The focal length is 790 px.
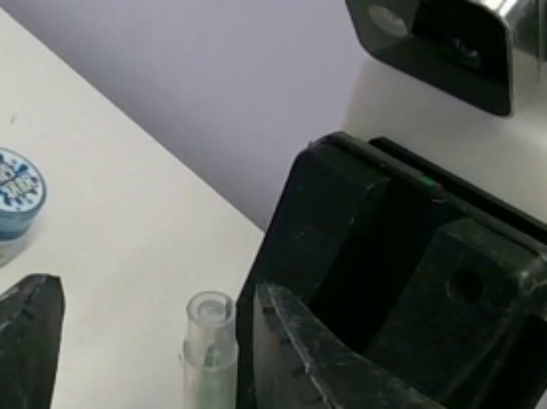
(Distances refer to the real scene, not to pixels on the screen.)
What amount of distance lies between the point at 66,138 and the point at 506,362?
0.598 metres

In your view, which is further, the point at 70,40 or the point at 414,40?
the point at 70,40

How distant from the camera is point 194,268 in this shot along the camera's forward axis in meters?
0.711

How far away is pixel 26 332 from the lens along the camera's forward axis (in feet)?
0.397

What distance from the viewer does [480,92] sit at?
0.566 ft

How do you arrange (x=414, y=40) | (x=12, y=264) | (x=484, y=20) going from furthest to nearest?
(x=12, y=264), (x=414, y=40), (x=484, y=20)

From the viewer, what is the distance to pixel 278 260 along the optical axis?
0.182 m

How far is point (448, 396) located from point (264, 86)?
0.639m

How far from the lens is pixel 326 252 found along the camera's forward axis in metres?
0.177

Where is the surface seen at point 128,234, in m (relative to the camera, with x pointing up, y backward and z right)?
(-0.027, -0.686, -0.129)

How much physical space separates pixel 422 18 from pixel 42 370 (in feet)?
0.330

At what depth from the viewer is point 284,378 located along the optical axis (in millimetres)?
102

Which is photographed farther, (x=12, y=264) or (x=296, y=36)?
(x=296, y=36)

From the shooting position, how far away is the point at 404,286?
7.24 inches

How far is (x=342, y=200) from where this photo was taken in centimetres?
17.7

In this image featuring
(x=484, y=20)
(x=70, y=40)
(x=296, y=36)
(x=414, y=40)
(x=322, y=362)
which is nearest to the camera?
(x=322, y=362)

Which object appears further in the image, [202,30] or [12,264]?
[202,30]

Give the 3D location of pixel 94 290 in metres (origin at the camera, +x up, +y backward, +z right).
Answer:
(-0.069, -0.619, -0.144)

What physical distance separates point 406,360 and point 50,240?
504 millimetres

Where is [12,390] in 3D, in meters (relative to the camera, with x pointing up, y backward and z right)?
(-0.027, -0.110, -0.038)

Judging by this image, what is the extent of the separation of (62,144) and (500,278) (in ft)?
1.980

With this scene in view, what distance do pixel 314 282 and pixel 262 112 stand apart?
0.625 m

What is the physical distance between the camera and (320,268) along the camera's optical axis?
0.177 metres
